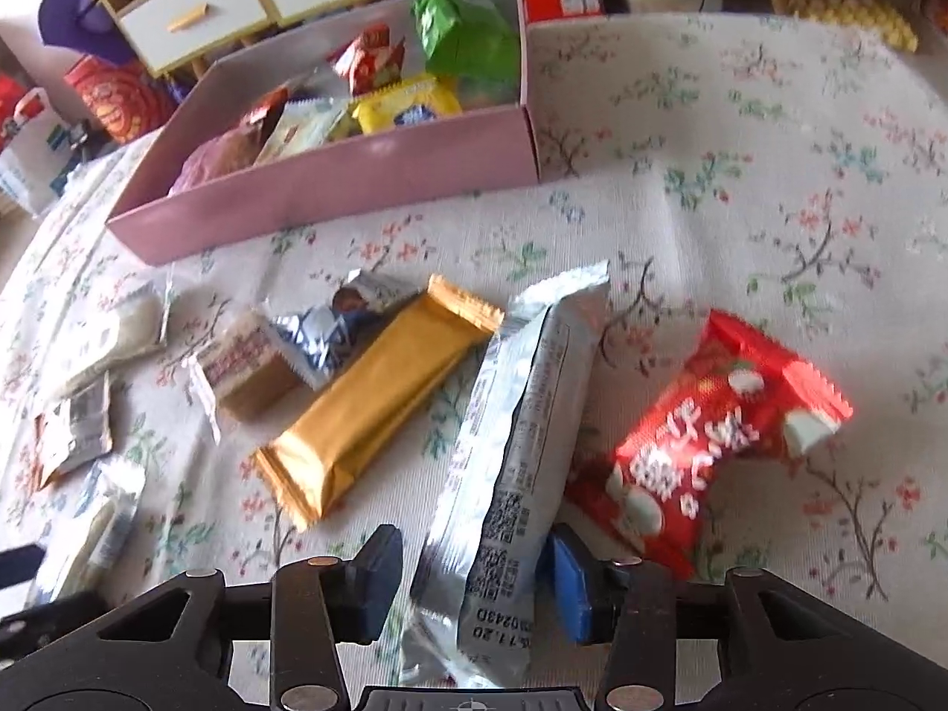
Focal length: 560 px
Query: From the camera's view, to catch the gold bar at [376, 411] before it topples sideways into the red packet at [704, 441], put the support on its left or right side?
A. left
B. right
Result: B
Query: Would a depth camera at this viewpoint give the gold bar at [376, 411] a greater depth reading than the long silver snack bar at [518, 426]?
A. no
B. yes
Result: B
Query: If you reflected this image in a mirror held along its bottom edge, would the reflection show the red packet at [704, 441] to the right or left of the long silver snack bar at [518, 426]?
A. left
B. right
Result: B
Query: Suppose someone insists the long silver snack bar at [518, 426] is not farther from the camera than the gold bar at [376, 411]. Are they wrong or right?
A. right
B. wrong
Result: A
